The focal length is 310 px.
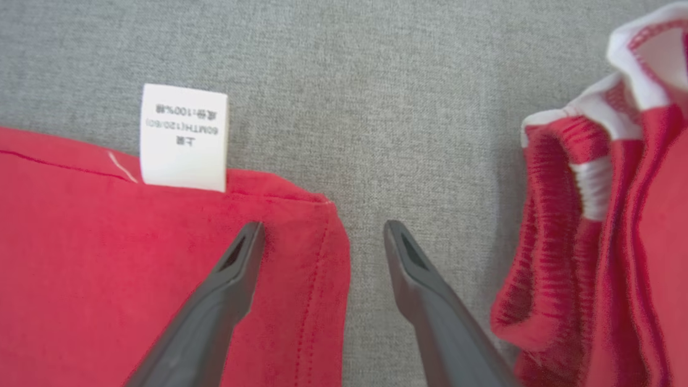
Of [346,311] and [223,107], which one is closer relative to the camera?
[223,107]

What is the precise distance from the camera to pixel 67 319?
3.95 inches

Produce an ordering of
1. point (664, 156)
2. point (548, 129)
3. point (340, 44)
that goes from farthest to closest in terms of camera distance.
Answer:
1. point (340, 44)
2. point (548, 129)
3. point (664, 156)

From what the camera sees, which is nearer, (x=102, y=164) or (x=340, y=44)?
(x=102, y=164)

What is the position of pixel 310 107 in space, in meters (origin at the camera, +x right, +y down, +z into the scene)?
(-0.014, -0.036, 0.127)

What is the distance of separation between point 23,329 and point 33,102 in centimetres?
8.8

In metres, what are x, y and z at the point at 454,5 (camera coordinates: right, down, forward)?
(0.054, -0.091, 0.149)

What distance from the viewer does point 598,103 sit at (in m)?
0.090

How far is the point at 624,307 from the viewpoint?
0.266 feet

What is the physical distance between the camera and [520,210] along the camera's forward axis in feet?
0.429

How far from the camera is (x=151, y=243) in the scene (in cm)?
10.7

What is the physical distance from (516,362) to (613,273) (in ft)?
0.177

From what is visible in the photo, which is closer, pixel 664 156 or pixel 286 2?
pixel 664 156

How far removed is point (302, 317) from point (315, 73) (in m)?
0.099

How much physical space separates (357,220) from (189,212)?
63 millimetres

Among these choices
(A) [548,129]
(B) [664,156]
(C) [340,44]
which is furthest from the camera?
(C) [340,44]

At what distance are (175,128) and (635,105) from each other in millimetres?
129

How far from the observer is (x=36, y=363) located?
9.7 centimetres

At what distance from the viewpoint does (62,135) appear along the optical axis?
11.2cm

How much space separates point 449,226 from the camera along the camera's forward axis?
4.94 inches

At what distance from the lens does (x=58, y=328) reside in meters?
0.099

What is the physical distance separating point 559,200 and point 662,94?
4.0 cm

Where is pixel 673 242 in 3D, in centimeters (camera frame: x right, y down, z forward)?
(8.7, 1.3, 7.9)
